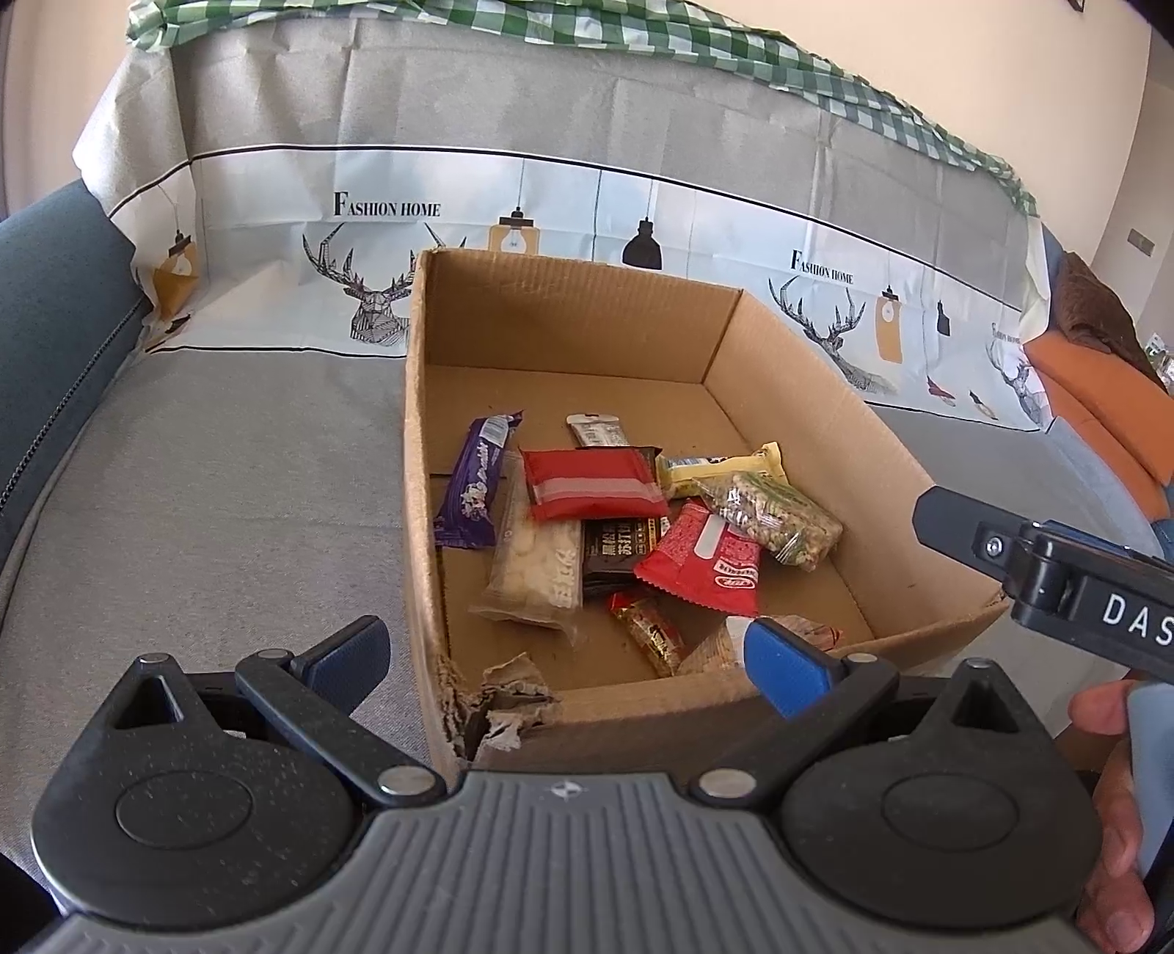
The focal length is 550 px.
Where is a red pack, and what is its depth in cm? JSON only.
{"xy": [591, 483], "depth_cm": 31.2}
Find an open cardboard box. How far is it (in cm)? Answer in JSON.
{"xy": [800, 381], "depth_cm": 38.6}
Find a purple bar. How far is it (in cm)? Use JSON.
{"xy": [475, 494], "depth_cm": 30.4}
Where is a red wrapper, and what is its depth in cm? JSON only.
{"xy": [705, 561], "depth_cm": 28.8}
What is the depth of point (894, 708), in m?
0.080
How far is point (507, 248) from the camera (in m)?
0.608
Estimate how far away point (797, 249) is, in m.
0.699
